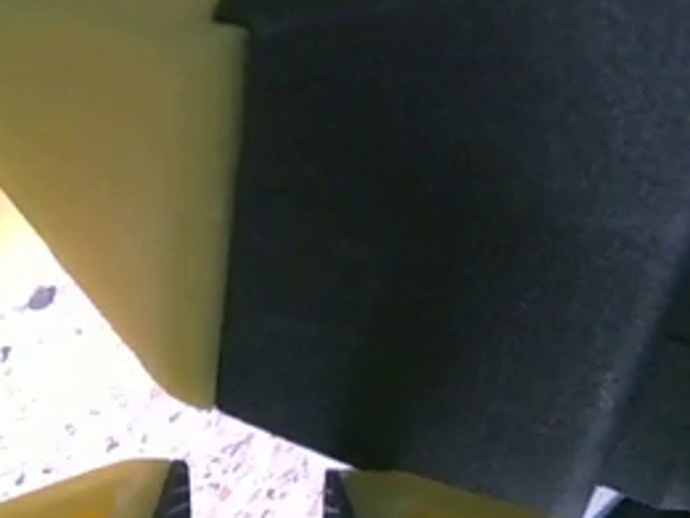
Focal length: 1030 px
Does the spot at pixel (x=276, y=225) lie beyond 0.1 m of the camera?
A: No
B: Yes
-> A
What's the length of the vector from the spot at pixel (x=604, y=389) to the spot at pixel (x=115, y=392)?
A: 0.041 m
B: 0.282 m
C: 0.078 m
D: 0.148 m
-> C
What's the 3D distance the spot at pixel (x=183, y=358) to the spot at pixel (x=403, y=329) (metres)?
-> 0.018 m.
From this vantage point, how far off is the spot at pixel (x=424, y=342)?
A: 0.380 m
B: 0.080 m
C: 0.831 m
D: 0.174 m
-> B
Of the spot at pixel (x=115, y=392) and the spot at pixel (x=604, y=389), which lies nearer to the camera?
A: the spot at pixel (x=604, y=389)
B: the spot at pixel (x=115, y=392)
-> A
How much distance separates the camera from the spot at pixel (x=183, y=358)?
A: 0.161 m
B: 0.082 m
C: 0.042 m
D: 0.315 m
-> B
